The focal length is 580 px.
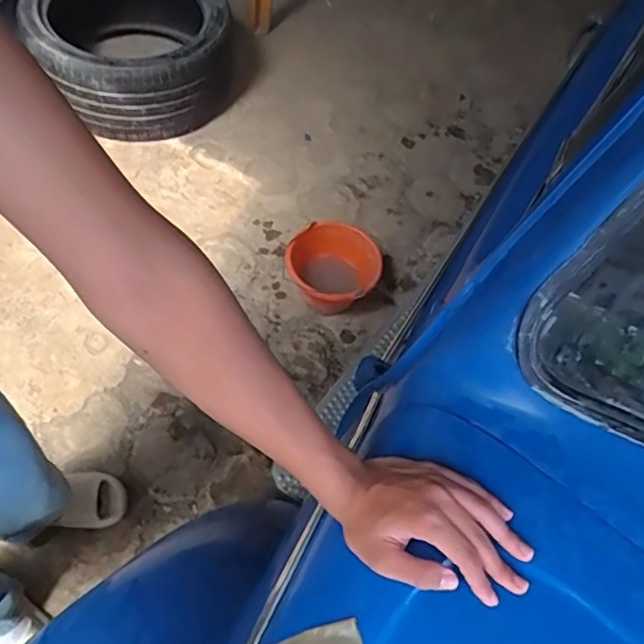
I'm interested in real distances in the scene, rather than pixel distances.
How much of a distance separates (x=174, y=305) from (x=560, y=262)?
0.311m

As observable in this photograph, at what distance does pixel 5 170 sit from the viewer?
28.3cm

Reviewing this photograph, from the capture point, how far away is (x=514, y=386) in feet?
1.709

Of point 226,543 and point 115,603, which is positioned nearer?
point 115,603

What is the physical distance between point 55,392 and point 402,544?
114.6cm

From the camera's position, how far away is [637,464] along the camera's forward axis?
482 mm

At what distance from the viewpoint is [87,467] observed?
4.297ft

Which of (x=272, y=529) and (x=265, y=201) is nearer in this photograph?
(x=272, y=529)

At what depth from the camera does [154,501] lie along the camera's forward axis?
129.0 centimetres

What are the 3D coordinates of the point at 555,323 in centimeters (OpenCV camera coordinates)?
(20.1, 0.2, 50.0)

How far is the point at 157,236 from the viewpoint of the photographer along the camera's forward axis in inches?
13.55

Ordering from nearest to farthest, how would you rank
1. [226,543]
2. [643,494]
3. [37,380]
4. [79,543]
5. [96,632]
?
[643,494], [96,632], [226,543], [79,543], [37,380]

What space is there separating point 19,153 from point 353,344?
1.290m

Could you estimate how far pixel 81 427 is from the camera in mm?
1340

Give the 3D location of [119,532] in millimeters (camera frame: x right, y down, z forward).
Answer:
(-433, 451, 1249)

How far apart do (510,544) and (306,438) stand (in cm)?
18.2

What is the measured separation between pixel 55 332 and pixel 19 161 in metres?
1.291

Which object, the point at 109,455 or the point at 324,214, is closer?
the point at 109,455

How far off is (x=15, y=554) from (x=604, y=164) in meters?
1.278

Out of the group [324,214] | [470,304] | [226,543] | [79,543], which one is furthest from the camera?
[324,214]

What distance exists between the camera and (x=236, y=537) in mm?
875

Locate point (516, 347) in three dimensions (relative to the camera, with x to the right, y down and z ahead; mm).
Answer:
(171, 22, 514)

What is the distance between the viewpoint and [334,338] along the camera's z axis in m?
1.557
